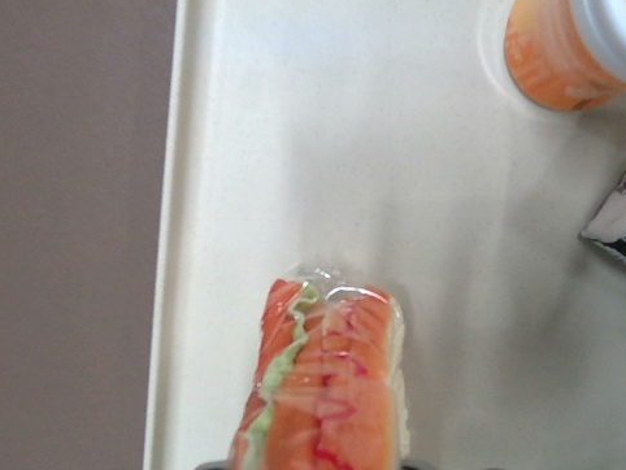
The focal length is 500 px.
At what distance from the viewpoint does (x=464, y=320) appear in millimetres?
200

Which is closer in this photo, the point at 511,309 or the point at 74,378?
the point at 511,309

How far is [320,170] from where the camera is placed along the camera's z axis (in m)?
0.198

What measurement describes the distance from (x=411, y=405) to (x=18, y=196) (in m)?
0.184

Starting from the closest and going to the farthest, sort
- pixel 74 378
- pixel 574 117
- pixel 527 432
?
pixel 574 117 → pixel 527 432 → pixel 74 378

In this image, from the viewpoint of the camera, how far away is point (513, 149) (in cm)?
18.8

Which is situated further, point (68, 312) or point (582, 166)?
point (68, 312)

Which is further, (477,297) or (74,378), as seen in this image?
(74,378)

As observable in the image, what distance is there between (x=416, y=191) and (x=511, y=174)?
0.037 meters

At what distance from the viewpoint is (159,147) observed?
20.5 centimetres

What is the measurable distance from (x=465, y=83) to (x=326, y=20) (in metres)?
0.057

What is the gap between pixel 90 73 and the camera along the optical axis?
20.4 centimetres

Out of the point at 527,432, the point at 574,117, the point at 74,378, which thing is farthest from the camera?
the point at 74,378

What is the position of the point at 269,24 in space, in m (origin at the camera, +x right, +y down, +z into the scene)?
(-0.016, -0.078, 0.192)

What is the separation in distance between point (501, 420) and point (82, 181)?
201 millimetres

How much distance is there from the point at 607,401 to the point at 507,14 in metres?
0.162

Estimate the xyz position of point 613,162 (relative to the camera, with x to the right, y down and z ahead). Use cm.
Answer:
(11.6, -2.8, 18.4)

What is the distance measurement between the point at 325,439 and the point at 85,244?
15.0cm

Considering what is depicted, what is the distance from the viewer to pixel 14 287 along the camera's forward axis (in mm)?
221

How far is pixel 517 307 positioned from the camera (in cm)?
19.7

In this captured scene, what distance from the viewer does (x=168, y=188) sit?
0.656 feet

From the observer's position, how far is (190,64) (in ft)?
0.647

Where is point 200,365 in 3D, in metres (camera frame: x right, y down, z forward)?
(-0.048, 0.056, 0.216)
